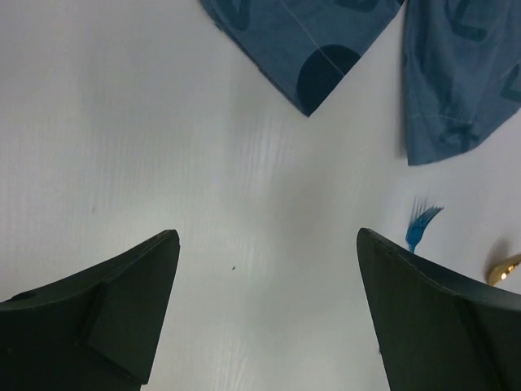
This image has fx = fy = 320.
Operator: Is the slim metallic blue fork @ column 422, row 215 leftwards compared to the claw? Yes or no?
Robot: no
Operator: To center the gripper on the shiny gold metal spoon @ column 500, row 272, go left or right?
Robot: right
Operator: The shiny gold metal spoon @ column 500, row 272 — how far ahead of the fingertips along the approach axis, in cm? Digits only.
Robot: 12
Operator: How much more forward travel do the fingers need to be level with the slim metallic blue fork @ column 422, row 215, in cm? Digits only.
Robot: 14
